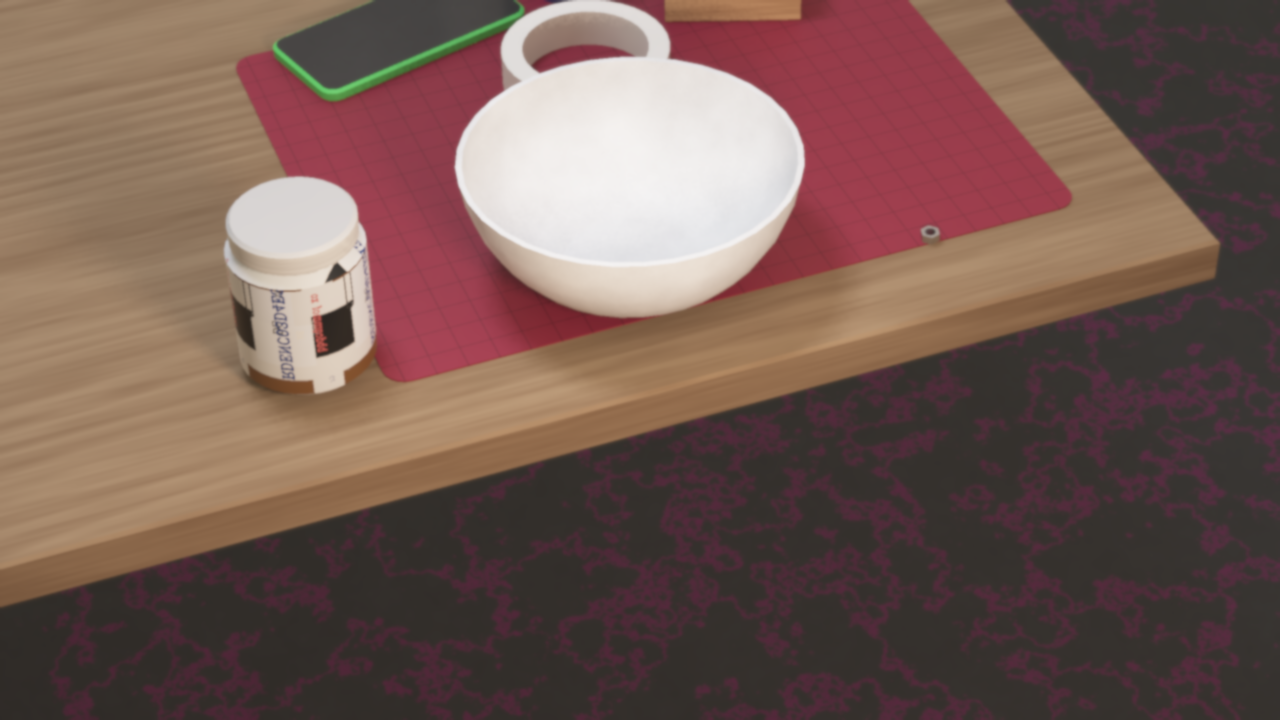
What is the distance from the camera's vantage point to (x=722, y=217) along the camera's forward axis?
148.8 centimetres

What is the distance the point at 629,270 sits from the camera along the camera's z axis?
1.36 metres

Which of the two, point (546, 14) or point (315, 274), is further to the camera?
point (546, 14)

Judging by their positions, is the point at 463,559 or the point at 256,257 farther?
the point at 463,559

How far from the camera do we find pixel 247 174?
154.7cm

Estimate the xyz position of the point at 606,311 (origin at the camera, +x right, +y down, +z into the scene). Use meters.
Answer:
(-0.018, -0.025, 1.402)

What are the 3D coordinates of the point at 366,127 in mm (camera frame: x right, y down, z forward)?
(-161, -137, 1578)

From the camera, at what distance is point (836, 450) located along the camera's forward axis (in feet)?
8.28

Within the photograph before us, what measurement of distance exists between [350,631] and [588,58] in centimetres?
87.3

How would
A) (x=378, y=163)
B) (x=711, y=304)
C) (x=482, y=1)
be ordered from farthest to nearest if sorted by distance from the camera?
(x=482, y=1) > (x=378, y=163) > (x=711, y=304)

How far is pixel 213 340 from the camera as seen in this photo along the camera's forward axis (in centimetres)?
143.6

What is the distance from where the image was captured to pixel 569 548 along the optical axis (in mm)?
2431

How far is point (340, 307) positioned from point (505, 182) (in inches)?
6.12

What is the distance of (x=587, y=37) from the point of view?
1.64 m

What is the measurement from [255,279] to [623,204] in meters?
0.25

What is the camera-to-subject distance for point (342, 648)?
234.3 cm

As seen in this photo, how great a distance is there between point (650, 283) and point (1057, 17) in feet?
5.89
